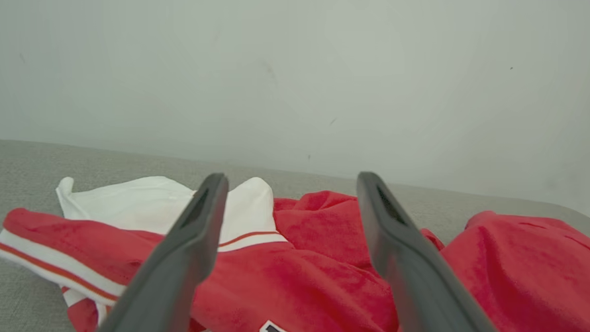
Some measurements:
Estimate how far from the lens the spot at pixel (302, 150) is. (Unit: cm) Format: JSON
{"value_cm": 69.1}

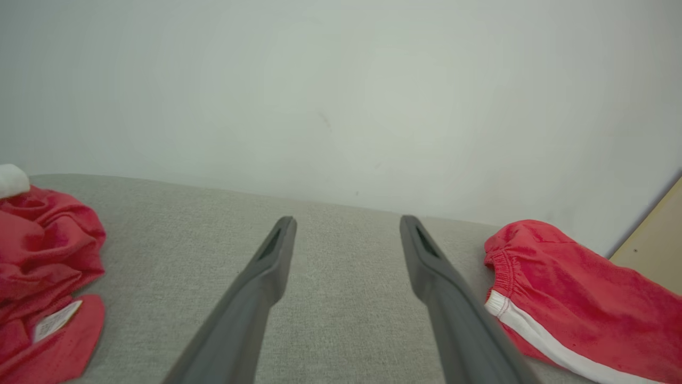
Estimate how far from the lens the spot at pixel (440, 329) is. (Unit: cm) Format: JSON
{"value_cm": 6.7}

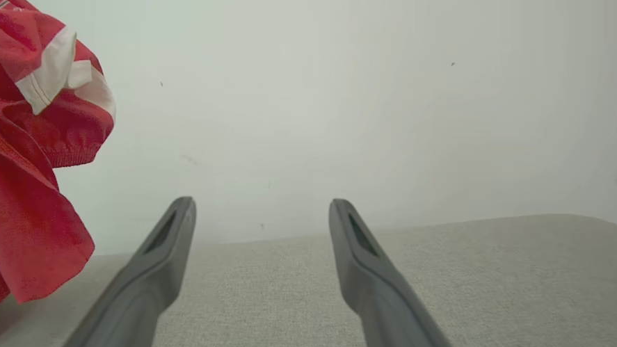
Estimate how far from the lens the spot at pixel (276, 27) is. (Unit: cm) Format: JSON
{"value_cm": 59.8}

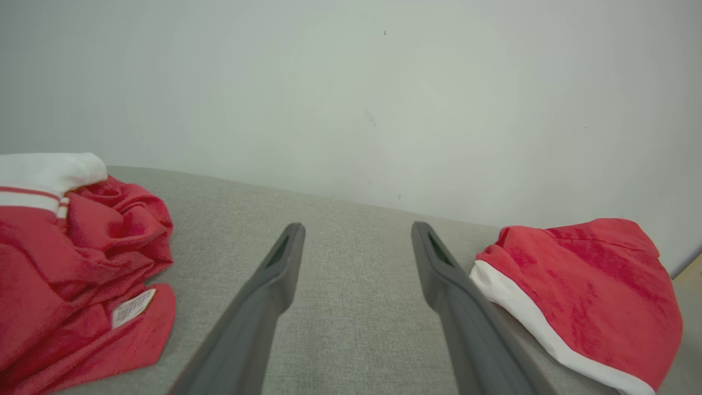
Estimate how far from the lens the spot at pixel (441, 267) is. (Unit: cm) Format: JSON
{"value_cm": 7.8}

